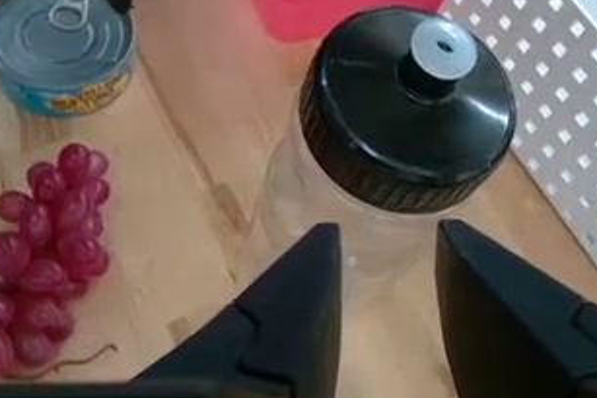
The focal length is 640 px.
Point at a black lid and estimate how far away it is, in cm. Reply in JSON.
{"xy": [407, 98], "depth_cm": 18.6}
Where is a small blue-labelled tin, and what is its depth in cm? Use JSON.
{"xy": [57, 45], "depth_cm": 36.8}
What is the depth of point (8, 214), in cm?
31.3
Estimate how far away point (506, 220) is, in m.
0.423
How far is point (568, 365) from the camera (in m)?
0.062
